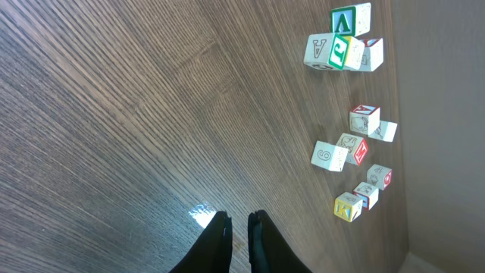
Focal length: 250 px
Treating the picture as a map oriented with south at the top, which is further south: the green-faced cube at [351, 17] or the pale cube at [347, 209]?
The green-faced cube
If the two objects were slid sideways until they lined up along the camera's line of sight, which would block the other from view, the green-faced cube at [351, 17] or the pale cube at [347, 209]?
The green-faced cube
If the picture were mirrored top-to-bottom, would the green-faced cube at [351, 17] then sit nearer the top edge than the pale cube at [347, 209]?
No
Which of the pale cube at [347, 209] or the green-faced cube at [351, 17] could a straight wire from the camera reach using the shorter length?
The green-faced cube
